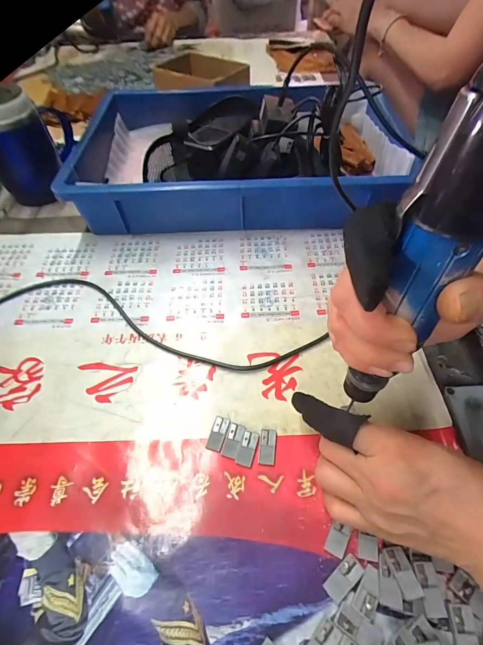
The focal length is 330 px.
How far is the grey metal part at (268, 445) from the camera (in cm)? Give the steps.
Opposite edges: (269, 429), (266, 465)
True size ≈ 3.0 cm
Size in the image = √((269 − 266)² + (465 − 429)²) = 36 px
Depth = focal length × true size / size in the image = 330 × 3.0 / 36 = 27.5 cm
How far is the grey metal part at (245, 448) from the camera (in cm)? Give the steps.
Opposite edges: (252, 431), (242, 466)
True size ≈ 3.0 cm
Size in the image = √((252 − 242)² + (466 − 431)²) = 36 px
Depth = focal length × true size / size in the image = 330 × 3.0 / 36 = 27.5 cm
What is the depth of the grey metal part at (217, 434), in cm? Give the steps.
Opposite edges: (223, 417), (212, 451)
True size ≈ 3.0 cm
Size in the image = √((223 − 212)² + (451 − 417)²) = 36 px
Depth = focal length × true size / size in the image = 330 × 3.0 / 36 = 27.5 cm
